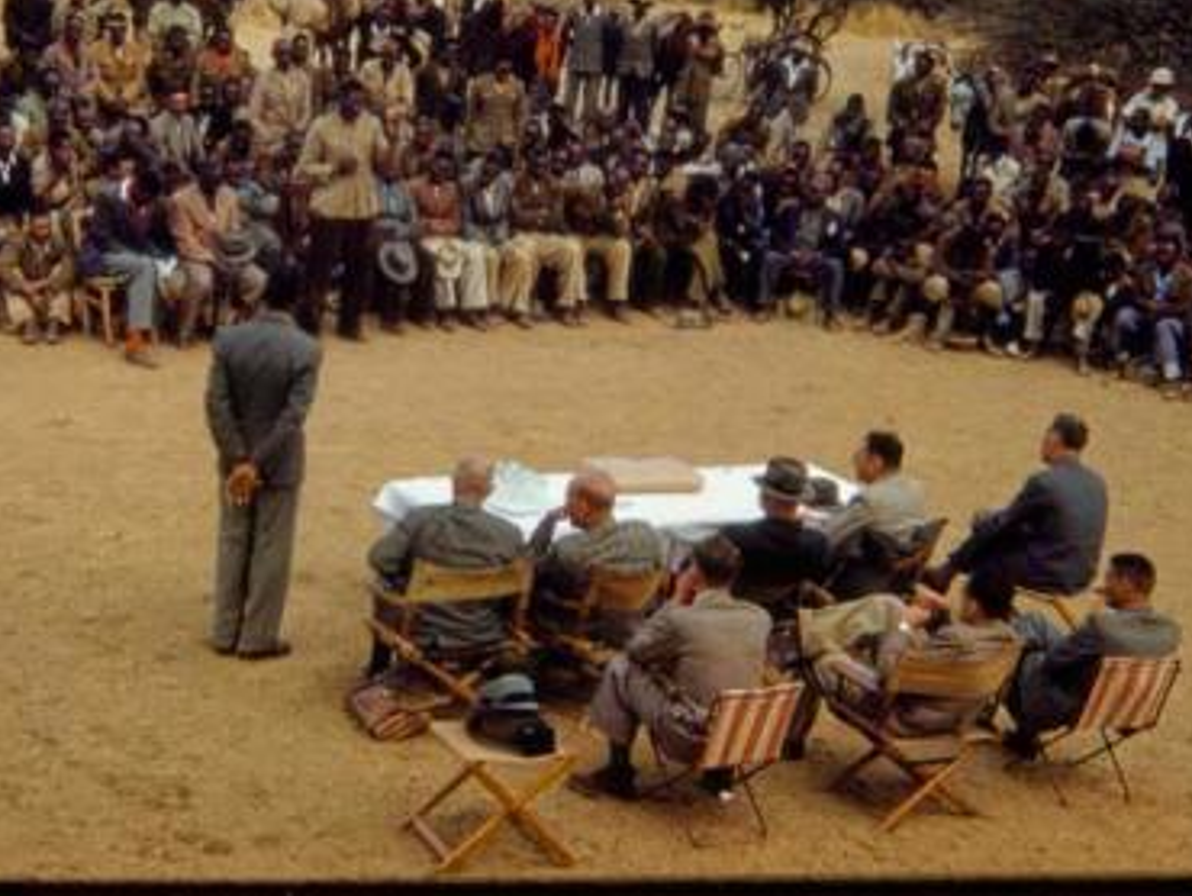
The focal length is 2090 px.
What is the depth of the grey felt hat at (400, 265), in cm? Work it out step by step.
Edge pixels: (401, 239), (401, 286)
Physical size ≈ 36.6 cm
Apparent size = 286 − 239 = 47 px
Distance = focal length × physical size ÷ apparent size = 2090 × 36.6 ÷ 47 = 1627.5 cm
